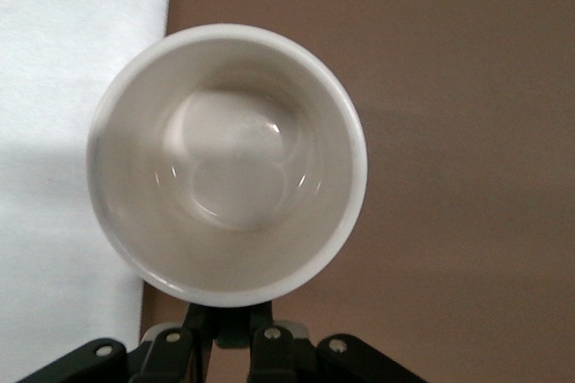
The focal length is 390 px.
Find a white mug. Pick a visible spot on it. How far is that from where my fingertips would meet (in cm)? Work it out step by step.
Where the fingertips would meet: pixel (232, 303), depth ≈ 16.4 cm
White mug: pixel (228, 149), depth ≈ 19.5 cm
Ahead = object depth − fingertip depth = 19.5 − 16.4 = 3.1 cm
Right of the fingertips ≈ -0.4 cm
Down from the fingertips ≈ -6.7 cm
Straight-line distance = √(ahead² + right² + down²) = √(3.1² + (-0.4)² + (-6.7)²) = 7.4 cm
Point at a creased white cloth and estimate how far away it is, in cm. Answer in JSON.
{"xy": [48, 6], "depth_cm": 23.0}
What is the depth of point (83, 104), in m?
0.231
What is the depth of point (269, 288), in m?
0.129
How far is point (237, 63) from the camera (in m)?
0.151
